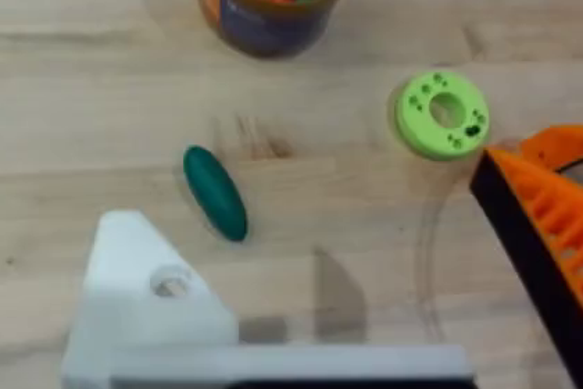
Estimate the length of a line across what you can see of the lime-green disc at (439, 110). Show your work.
Physical span ~ 9.3 cm
Edges: (439, 71), (439, 160)
Span in the image = 160 - 71 = 89 px
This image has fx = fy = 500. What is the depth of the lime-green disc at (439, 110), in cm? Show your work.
Depth = focal length * physical span / span in the image = 500 * 9.3 / 89 = 52.2 cm
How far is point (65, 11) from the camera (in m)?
0.532
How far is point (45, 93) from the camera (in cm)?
49.0
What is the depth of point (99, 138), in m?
0.479
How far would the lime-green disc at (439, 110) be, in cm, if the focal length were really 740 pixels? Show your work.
Depth = focal length * physical span / span in the image = 740 * 9.3 / 89 = 77.3 cm
